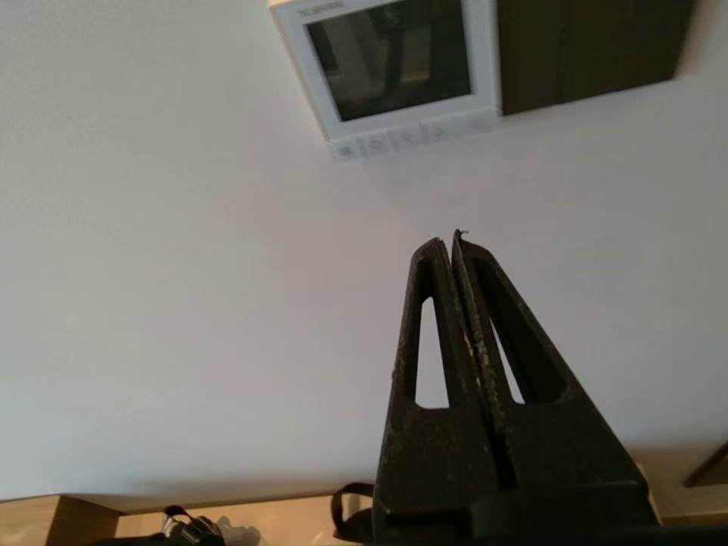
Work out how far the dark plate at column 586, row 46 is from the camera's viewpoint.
23.5 centimetres
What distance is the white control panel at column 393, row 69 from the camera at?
24.2 centimetres
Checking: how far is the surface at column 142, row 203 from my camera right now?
30.9 centimetres
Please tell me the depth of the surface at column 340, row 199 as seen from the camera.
30.8 centimetres
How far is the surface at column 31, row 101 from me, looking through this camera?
25.7 centimetres
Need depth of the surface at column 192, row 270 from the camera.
35.7 centimetres
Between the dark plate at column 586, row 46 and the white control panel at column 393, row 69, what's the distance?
9.6 centimetres
